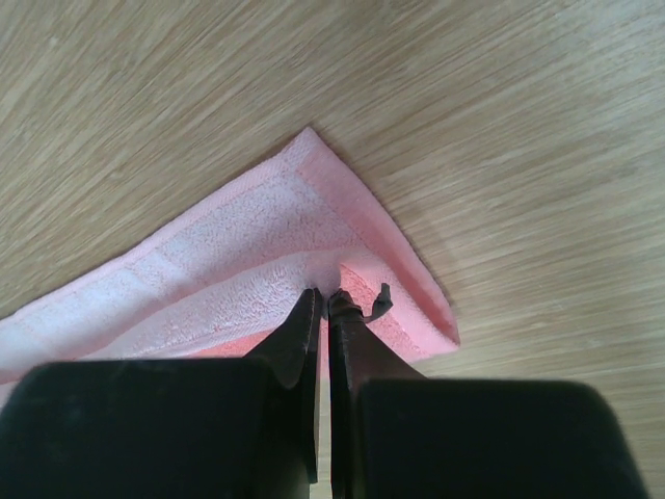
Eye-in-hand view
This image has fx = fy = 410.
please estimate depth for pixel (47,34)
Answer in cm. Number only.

15.4

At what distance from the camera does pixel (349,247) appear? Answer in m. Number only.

0.177

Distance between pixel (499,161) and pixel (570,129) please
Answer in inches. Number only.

0.9

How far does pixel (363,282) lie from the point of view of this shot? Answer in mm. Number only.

177

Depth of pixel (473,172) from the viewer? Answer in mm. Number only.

148

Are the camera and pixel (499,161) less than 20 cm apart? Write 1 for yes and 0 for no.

1

